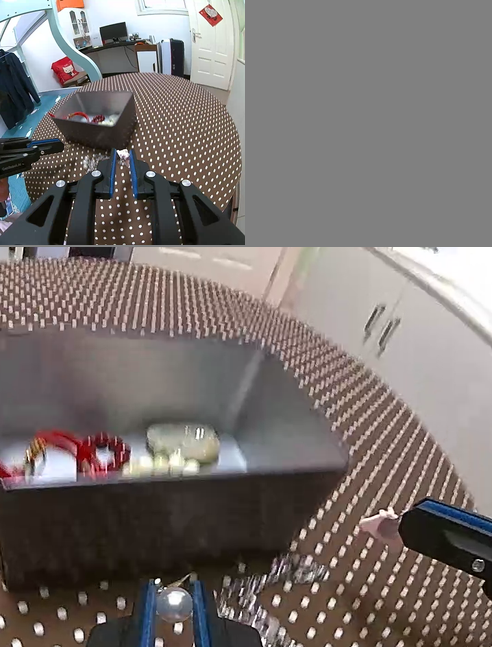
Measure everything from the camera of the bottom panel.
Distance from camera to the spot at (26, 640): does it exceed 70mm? yes
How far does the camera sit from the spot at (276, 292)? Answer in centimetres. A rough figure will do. The depth is 247cm.
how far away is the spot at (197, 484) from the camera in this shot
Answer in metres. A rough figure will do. 0.14m from the camera.
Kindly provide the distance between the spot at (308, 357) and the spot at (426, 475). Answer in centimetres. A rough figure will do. I get 16cm.
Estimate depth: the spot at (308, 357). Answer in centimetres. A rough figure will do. 41cm from the camera.
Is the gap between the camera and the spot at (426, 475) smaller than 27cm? no
